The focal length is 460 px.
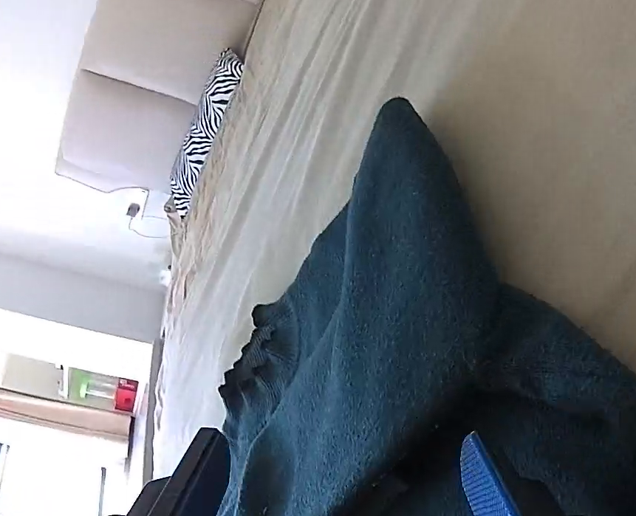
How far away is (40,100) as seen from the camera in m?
1.788

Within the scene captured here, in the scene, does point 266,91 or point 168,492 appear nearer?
point 168,492

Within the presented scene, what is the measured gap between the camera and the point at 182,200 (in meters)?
1.670

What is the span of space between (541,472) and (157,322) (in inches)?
98.75

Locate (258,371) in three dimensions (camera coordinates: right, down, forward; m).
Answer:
(-0.054, 0.100, 0.398)

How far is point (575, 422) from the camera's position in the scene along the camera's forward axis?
0.107 metres

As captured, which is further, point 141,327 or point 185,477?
point 141,327

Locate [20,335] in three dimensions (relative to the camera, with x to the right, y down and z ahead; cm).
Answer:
(-164.8, 36.5, 211.4)

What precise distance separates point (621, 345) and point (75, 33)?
7.145 feet

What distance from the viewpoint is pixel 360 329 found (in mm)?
199

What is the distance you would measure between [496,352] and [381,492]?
85mm

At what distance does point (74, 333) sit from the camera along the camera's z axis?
2.169 metres

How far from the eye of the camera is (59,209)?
216.5 cm

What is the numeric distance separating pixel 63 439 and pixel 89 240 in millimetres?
1269

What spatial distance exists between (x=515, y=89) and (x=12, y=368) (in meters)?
3.121

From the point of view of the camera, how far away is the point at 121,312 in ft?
7.743

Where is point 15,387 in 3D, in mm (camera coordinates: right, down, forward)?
(-2007, 772, 2448)

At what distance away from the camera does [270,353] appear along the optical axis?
380mm

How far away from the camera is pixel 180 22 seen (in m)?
1.546

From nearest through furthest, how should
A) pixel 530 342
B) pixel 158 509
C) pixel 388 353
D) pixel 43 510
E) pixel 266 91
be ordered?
pixel 158 509, pixel 530 342, pixel 388 353, pixel 266 91, pixel 43 510

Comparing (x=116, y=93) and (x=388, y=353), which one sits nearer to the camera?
(x=388, y=353)

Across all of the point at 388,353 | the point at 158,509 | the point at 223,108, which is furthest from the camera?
the point at 223,108

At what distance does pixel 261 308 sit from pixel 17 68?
81.67 inches
